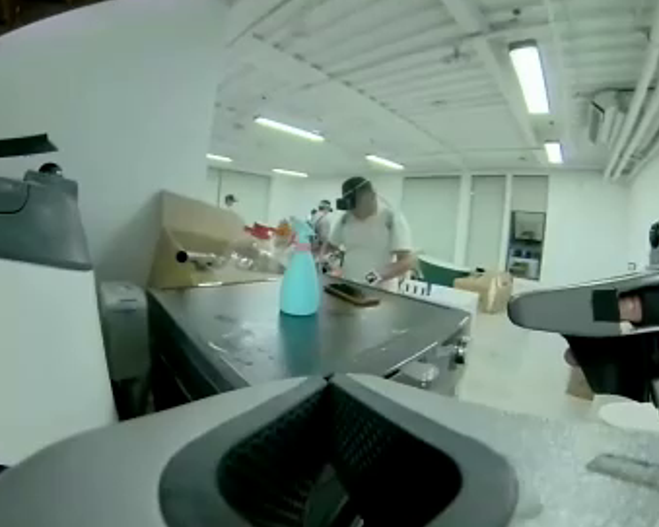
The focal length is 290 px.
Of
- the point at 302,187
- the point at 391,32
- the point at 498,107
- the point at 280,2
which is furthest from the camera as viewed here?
the point at 302,187

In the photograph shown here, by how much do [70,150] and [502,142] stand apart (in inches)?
202.18

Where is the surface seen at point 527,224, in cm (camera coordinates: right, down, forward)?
(372.8, -64.8, 486.9)

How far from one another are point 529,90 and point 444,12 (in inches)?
38.18

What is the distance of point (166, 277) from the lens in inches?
43.90

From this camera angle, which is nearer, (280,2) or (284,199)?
(280,2)

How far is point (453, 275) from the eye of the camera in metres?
5.367

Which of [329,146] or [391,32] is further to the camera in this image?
[329,146]

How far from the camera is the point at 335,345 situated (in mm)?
478

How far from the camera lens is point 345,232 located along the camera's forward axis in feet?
5.864

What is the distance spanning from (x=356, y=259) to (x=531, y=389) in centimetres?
206.6

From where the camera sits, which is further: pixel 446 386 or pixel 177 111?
pixel 177 111

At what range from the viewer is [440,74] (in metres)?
2.489

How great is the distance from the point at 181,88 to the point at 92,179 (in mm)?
722

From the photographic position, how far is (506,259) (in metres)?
5.078

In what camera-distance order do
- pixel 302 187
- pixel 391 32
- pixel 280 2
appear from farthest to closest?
pixel 302 187, pixel 391 32, pixel 280 2

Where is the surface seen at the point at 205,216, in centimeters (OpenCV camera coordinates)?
(-71.6, -25.8, 159.0)

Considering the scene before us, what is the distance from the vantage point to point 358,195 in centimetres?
164.9

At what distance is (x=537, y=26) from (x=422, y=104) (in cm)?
197.0

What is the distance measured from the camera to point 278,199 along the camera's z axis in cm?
617.2

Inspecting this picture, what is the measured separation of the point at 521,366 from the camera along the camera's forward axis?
106.56 inches

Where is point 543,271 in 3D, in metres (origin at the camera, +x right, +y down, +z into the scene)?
(3.928, 0.236, 4.742)

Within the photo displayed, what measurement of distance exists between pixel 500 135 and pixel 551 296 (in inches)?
184.94
